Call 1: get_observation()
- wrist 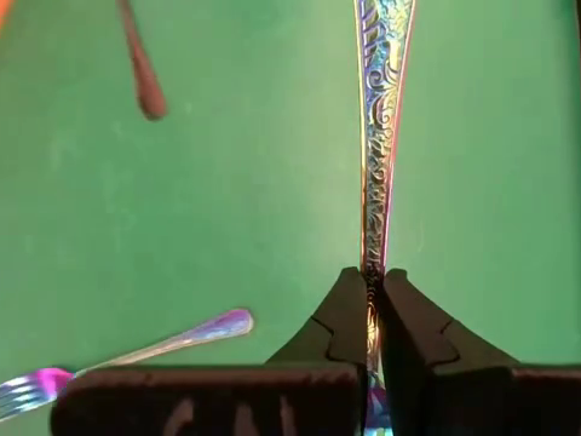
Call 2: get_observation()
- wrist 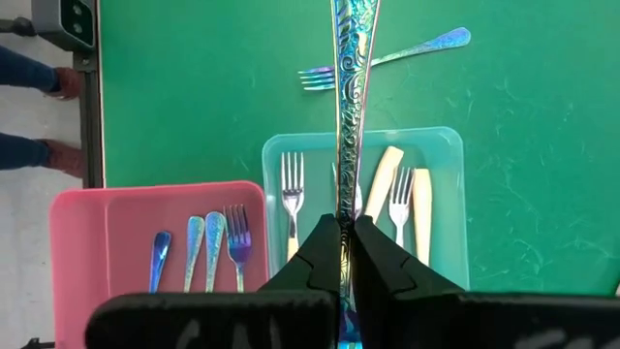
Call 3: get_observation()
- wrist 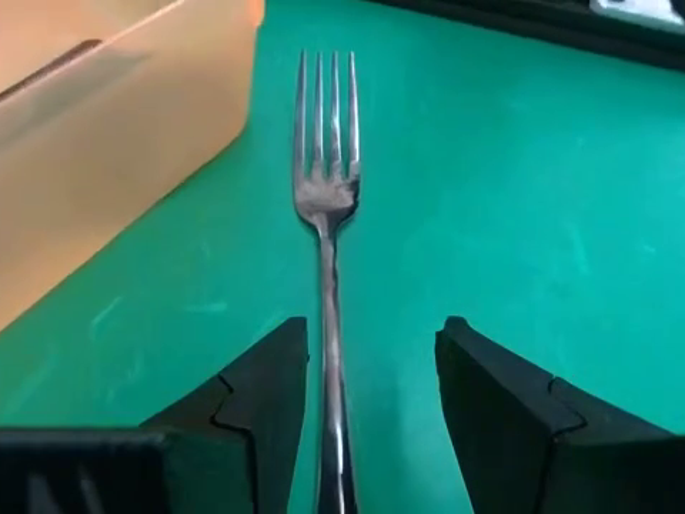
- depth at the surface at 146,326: 13.9cm
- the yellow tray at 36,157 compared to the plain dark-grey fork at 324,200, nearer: the yellow tray
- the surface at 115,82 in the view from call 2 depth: 34.0cm
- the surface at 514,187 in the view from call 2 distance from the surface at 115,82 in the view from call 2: 46.8cm
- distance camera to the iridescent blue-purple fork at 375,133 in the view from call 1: 9.1cm
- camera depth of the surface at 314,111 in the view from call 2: 35.0cm
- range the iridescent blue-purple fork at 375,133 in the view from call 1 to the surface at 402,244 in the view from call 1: 24.4cm
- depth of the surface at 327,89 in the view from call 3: 20.1cm
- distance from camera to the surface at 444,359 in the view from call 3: 9.5cm
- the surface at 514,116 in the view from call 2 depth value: 36.4cm
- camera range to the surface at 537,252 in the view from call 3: 17.1cm
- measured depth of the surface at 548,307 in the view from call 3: 16.0cm
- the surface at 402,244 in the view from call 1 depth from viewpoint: 32.0cm
